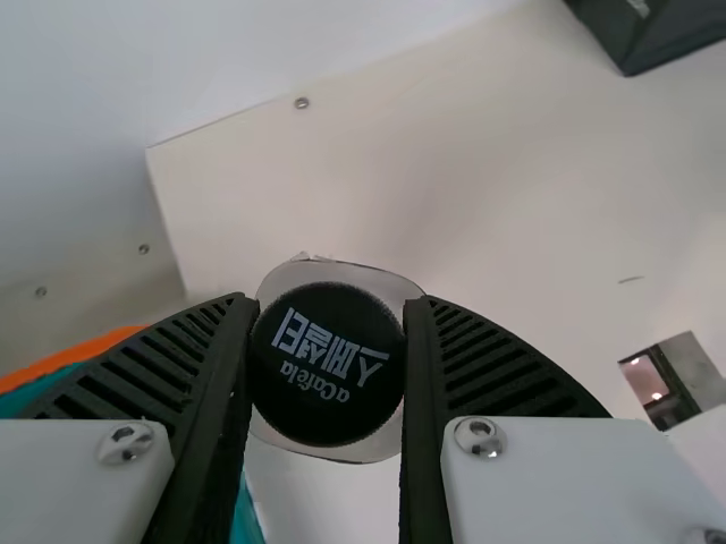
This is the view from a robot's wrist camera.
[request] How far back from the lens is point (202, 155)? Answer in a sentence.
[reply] Point (202, 155) is at a depth of 17.7 inches.
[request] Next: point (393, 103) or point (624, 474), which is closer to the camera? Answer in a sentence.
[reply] Comparing how far point (393, 103) and point (624, 474) are from the camera, the nearer is point (624, 474).
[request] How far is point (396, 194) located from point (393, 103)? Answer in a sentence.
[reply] Going straight from point (396, 194) to point (393, 103) covers 4.1 inches.
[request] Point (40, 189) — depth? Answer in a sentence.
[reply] The z-distance from the camera to point (40, 189) is 17.4 inches.
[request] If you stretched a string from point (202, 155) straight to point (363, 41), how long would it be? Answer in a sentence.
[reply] The distance separating point (202, 155) and point (363, 41) is roughly 7.9 inches.
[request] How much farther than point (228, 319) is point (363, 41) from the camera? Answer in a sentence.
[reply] Along the viewing axis, point (363, 41) lies beyond point (228, 319) by 13.3 inches.
